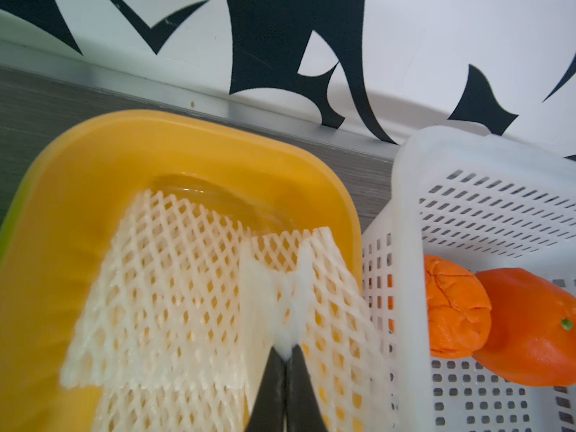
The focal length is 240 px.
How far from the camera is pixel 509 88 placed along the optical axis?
21.7 centimetres

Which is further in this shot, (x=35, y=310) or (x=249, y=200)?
(x=249, y=200)

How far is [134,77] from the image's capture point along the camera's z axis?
0.707 ft

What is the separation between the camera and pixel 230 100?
0.237m

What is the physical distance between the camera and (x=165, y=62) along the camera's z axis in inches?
8.08

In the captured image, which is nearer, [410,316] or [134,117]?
[410,316]

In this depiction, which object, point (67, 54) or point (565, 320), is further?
point (67, 54)

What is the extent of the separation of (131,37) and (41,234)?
6.19 inches

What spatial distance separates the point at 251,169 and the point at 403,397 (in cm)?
13.0

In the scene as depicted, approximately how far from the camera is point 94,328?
11.5 cm

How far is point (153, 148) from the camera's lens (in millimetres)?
139

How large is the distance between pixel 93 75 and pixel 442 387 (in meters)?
0.380

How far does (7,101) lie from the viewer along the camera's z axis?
0.577ft

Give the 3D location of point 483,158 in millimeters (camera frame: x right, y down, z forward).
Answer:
(108, -29, 134)

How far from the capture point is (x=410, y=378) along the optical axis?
0.279 ft

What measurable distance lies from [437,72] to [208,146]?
200 millimetres

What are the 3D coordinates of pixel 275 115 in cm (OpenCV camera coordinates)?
(-1.4, -9.6, 24.8)
